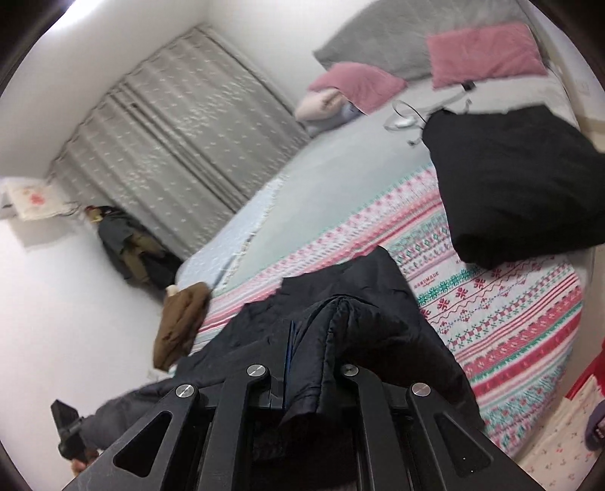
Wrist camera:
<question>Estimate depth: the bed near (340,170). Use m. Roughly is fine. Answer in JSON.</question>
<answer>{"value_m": 0.77}</answer>
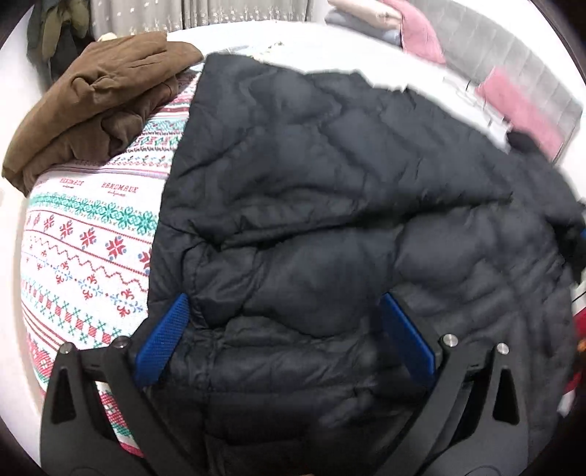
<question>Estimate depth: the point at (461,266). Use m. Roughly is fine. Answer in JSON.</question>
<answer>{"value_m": 0.12}</answer>
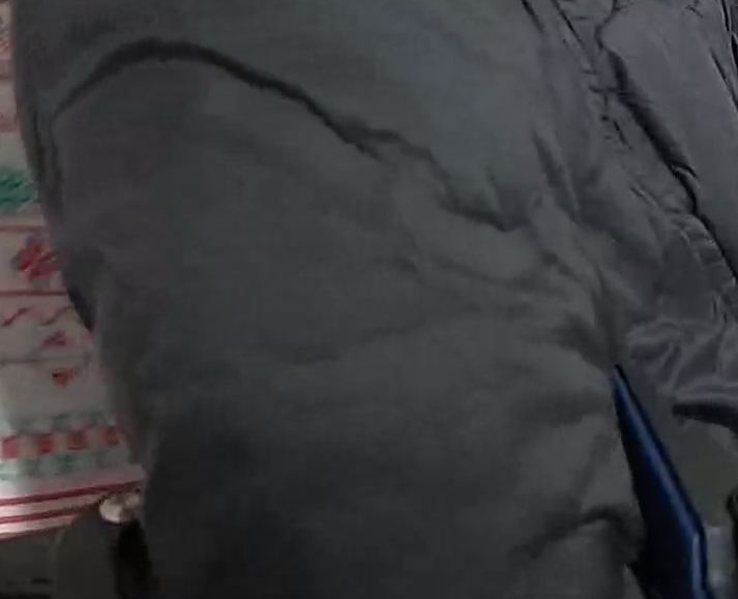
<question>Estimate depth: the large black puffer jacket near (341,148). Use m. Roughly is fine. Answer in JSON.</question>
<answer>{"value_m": 0.09}</answer>
